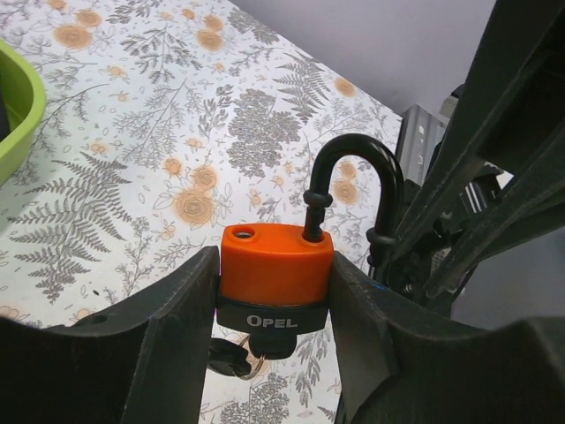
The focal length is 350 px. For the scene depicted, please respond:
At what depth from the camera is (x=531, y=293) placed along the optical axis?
57.7 cm

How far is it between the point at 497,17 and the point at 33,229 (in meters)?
0.370

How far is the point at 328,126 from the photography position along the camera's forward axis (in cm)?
54.1

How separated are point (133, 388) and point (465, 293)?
0.554 m

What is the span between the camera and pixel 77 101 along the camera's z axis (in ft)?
1.276

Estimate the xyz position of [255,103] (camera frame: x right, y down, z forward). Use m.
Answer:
(-0.029, -0.160, 0.498)

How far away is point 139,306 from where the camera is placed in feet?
0.274

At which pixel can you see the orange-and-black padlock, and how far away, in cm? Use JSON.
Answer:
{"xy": [275, 275], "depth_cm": 12.5}

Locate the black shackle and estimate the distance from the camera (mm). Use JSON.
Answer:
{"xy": [353, 177], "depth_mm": 518}

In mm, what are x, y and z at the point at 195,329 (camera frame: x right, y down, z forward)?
(-23, 33, 101)

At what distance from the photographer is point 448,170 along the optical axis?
12.3 centimetres

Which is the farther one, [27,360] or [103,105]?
[103,105]

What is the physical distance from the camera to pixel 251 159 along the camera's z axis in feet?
1.490

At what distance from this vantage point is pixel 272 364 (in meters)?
0.355

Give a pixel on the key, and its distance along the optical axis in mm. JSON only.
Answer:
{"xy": [231, 356], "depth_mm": 164}

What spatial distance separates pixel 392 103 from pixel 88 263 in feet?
1.935

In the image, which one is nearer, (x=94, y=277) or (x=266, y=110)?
(x=94, y=277)

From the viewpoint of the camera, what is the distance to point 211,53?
50.5cm

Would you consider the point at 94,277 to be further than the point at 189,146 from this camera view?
No

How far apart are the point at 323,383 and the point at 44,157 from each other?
37.4 centimetres
